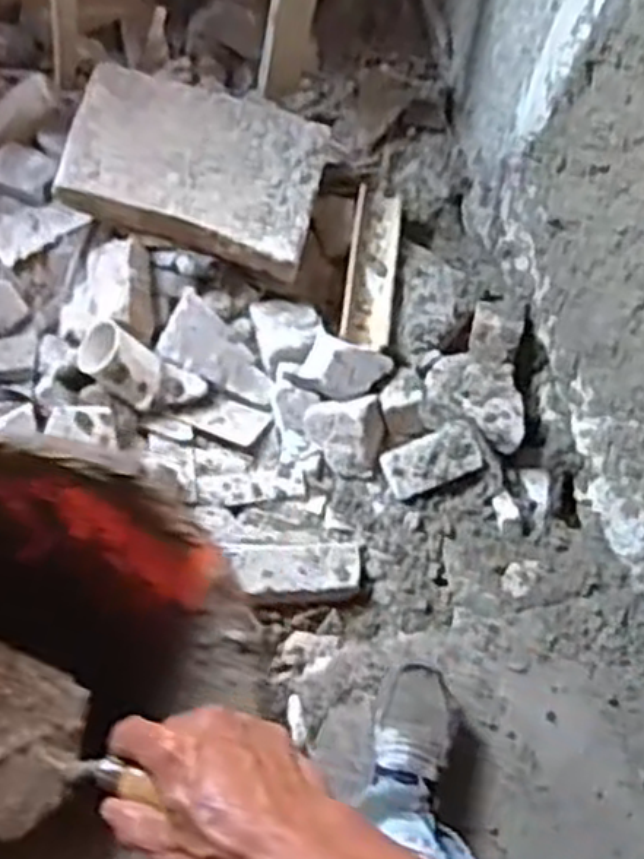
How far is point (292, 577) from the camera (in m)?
1.517
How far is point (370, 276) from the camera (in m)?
1.683
